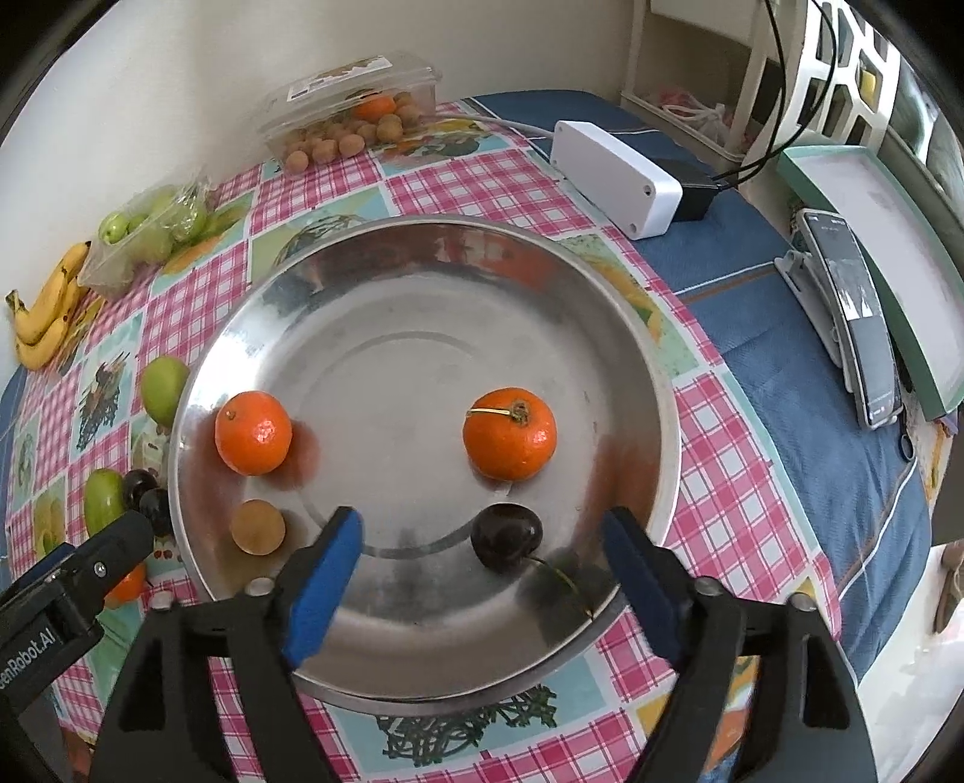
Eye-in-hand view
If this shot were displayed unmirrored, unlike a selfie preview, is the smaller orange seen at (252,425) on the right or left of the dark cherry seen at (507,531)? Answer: left
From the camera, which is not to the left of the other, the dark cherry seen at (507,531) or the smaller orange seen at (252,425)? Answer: the dark cherry
